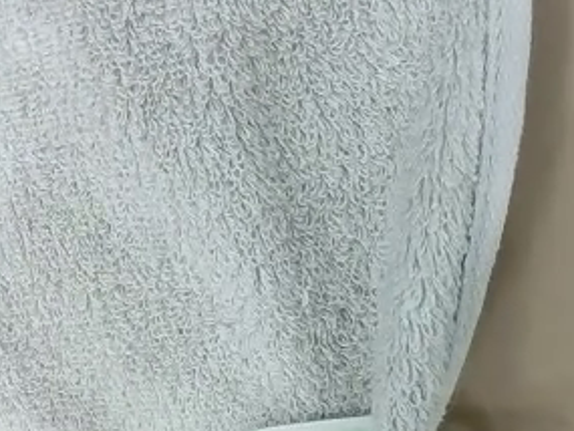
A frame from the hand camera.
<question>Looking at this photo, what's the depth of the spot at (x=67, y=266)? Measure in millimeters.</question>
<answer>152 millimeters</answer>
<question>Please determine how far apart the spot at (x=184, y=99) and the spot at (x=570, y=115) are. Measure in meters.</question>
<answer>0.071 meters</answer>
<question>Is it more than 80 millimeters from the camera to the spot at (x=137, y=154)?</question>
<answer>Yes</answer>
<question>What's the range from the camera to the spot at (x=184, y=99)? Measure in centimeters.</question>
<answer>13.7 centimeters</answer>
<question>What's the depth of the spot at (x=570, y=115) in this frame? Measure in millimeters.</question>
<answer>125 millimeters</answer>
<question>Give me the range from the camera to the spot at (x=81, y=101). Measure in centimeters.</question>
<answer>14.2 centimeters</answer>
